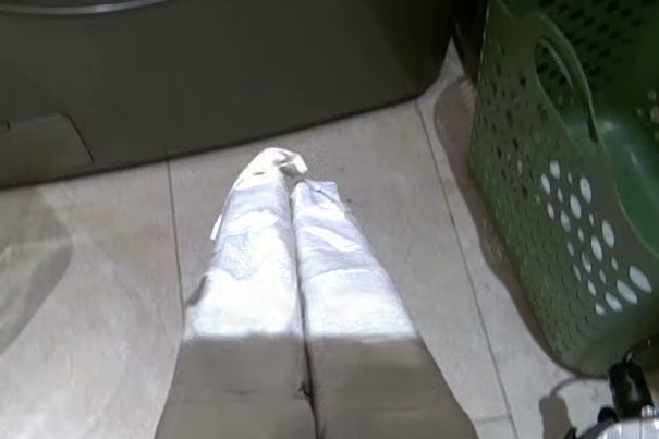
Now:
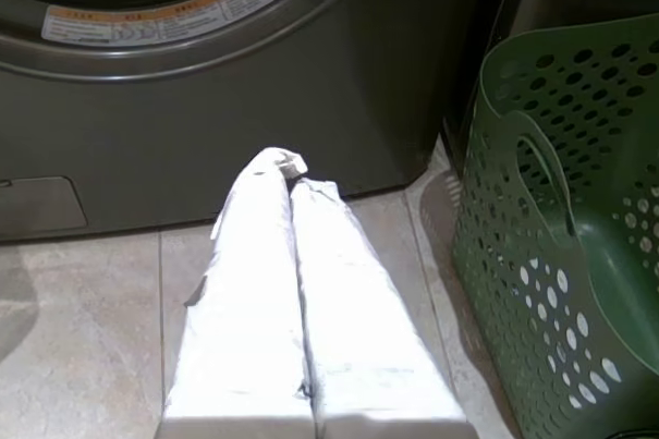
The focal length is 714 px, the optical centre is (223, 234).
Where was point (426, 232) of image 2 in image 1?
[442, 143]
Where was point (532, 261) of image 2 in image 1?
[553, 169]
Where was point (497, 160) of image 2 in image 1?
[513, 65]
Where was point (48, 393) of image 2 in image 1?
[70, 334]
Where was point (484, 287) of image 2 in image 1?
[503, 196]
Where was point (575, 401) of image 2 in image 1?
[601, 309]
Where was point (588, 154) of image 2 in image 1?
[610, 47]
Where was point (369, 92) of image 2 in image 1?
[374, 0]
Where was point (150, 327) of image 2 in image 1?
[166, 261]
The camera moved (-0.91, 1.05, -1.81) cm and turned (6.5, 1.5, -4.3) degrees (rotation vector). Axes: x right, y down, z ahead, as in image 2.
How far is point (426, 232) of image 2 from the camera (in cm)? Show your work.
Same point in image 1: (442, 143)
Lens distortion: small
Corrected for the turn = (442, 143) rotated by (-6.5, -1.5, 4.3) degrees = (423, 240)
Disparity in y = 240 - 232 = 8 px, too small to triangulate
Estimated depth: about 92.0 cm
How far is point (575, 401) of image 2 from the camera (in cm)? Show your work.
Same point in image 1: (601, 309)
Lens distortion: small
Corrected for the turn = (601, 309) rotated by (-6.5, -1.5, 4.3) degrees = (575, 419)
Disparity in y = 419 - 401 = 18 px
Pixels from centre = 419 - 234 = 185 px
Depth = (focal length * move down - pixels from centre * move ahead) / disparity = (714 * 1.05 - 185 * (-1.81)) / 18 = (749.7 - (-334.85)) / 18 = 1084.55 / 18 = 60.3 cm
